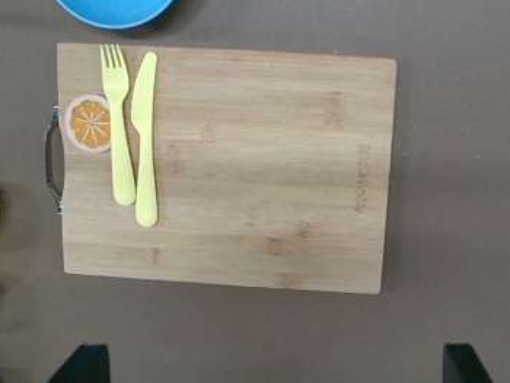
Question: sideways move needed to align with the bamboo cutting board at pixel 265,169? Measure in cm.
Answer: It comes to 3.7 cm left.

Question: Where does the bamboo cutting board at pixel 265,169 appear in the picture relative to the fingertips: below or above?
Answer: In the picture, the bamboo cutting board at pixel 265,169 is above the fingertips.

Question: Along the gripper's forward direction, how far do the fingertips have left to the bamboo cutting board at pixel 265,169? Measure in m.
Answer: The bamboo cutting board at pixel 265,169: 0.388 m.

